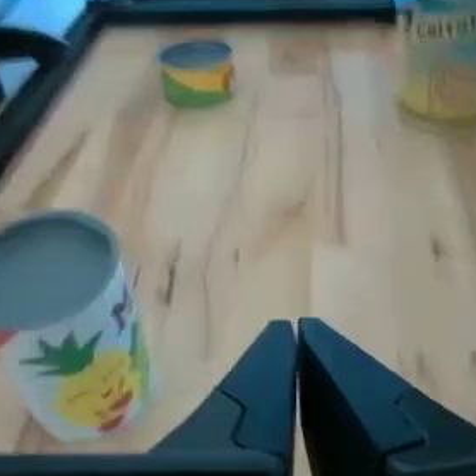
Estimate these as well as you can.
<question>Please say whether the pineapple can near 41,291 is too wide for gripper fingers that open to 80 millimeters.</question>
<answer>No.</answer>
<question>quick depth q: does the yellow-green can near 449,26 need to go farther from the cam or closer to the cam to get to the pineapple can near 41,291?</question>
<answer>Closer.</answer>
<question>Is the yellow-green can near 449,26 to the left or right of the pineapple can near 41,291 in the image?</question>
<answer>Right.</answer>
<question>Image-space vertical direction of the pineapple can near 41,291 relative to the yellow-green can near 449,26: up or down?</question>
<answer>Down.</answer>
